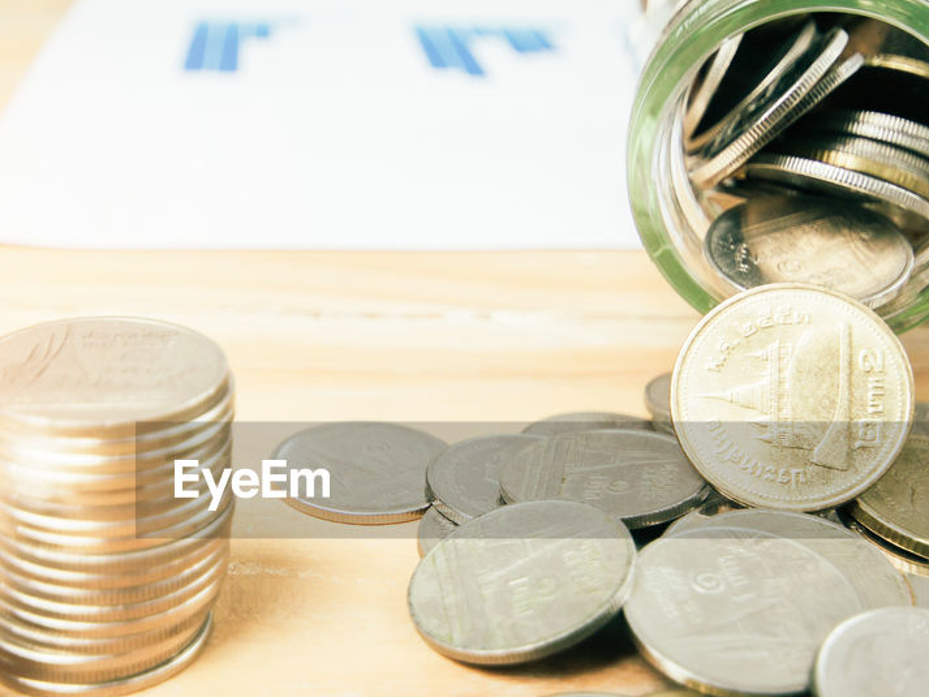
[request] What is the true length of the coin inside jar seen at 809,246, not its size in pixels in m?
[reply] 0.020 m
